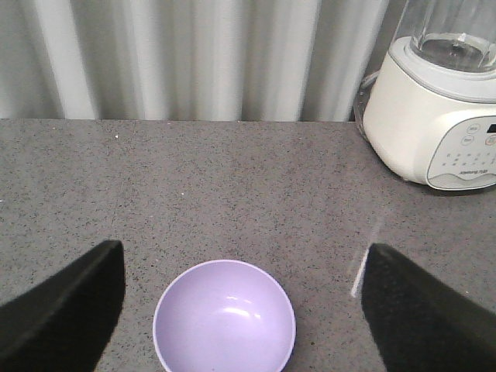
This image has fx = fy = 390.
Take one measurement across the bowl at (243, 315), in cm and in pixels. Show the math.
Actual size ~ 13.3 cm
Edge pixels: (154, 315), (294, 315)
Size in pixels = 294 - 154 = 140 px
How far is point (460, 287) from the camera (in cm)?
48.3
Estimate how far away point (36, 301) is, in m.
0.081
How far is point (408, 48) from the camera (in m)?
0.575
